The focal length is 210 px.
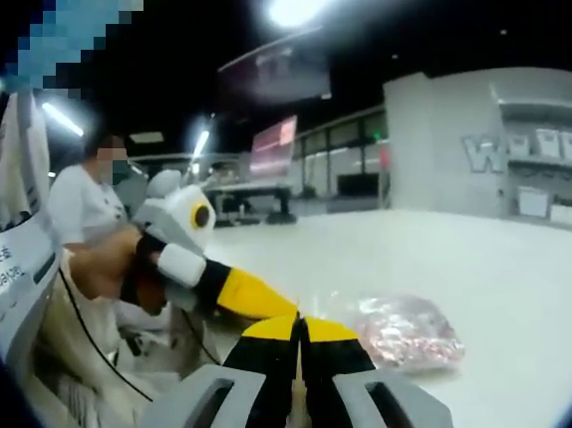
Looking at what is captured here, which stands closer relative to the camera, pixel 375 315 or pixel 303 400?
pixel 303 400

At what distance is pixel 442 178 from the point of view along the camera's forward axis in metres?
2.149

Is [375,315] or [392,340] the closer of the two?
[392,340]

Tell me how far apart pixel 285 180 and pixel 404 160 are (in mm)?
2537

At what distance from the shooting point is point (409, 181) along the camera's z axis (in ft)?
8.308

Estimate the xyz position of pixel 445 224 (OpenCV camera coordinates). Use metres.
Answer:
(0.577, 0.034, 0.605)

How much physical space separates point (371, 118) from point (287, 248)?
399.0 cm

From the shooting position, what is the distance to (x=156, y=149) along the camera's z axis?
13.947 ft

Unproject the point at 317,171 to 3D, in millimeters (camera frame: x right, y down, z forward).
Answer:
(714, -970, 4730)

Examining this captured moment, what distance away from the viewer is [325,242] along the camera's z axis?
1.400 ft

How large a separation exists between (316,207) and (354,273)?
226.4 cm

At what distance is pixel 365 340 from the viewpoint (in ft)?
0.419

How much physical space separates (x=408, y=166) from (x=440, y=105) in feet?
3.553

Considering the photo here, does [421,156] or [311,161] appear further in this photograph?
[311,161]

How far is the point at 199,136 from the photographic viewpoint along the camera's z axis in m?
4.592

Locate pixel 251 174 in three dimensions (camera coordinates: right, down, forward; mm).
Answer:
(-161, -184, 969)

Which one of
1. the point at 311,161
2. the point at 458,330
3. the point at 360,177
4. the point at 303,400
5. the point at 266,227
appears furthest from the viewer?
the point at 311,161

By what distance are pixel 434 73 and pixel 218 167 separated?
4.749 m

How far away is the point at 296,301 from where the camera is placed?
195 millimetres

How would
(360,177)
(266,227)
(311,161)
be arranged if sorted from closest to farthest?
(266,227), (360,177), (311,161)

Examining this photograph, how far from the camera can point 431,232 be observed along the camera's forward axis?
1.603ft

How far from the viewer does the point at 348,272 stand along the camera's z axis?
267mm

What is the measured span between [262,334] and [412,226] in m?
0.668
